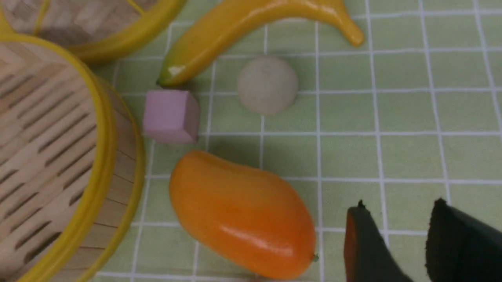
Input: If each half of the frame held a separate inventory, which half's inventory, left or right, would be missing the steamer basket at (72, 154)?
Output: right
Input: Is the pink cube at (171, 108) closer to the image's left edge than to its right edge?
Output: yes
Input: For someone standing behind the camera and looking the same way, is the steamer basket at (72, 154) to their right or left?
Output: left
